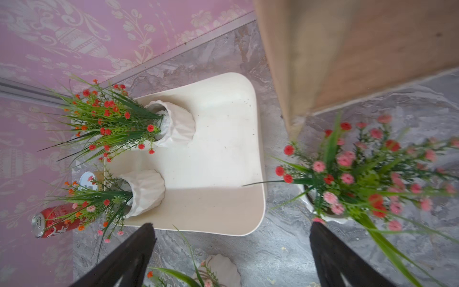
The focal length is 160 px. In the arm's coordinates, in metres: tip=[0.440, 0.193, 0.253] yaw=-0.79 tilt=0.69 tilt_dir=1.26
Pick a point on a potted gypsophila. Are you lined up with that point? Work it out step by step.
Potted gypsophila: pixel (362, 182)
Spot straight below the gripper: (273, 185)
Error right in the image ≈ 0.094 m
Error up in the image ≈ 0.024 m
Image right, in the arm's axes = (cos(yaw), sin(yaw)) = (cos(-0.79), sin(-0.79)) = (0.704, -0.710)
Image up, in the arm's axes = (-sin(yaw), cos(yaw)) = (0.710, 0.704)
Move = error right × image right + error up × image up = 0.094 × (0.704, -0.710) + 0.024 × (0.710, 0.704) = (0.083, -0.050) m
Target = tip + move = (0.440, 0.193) + (0.083, -0.050) = (0.523, 0.143) m
Distance to move = √(0.083² + (-0.050)²) = 0.097 m
Lined up (within 0.02 m)? 0.097 ≥ 0.02, so no
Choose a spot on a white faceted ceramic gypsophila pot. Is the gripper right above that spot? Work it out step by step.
White faceted ceramic gypsophila pot: pixel (145, 181)
Spot straight below the gripper: (273, 185)
Error right in the image ≈ -0.267 m
Error up in the image ≈ 0.000 m
Image right, in the arm's axes = (cos(yaw), sin(yaw)) = (cos(-0.79), sin(-0.79)) = (0.704, -0.710)
Image up, in the arm's axes = (-sin(yaw), cos(yaw)) = (0.710, 0.704)
Move = error right × image right + error up × image up = -0.267 × (0.704, -0.710) + 0.000 × (0.710, 0.704) = (-0.188, 0.190) m
Target = tip + move = (0.440, 0.193) + (-0.188, 0.190) = (0.252, 0.383) m
Distance to move = √((-0.188)² + 0.190²) = 0.267 m
Lined up (within 0.02 m)? 0.267 ≥ 0.02, so no
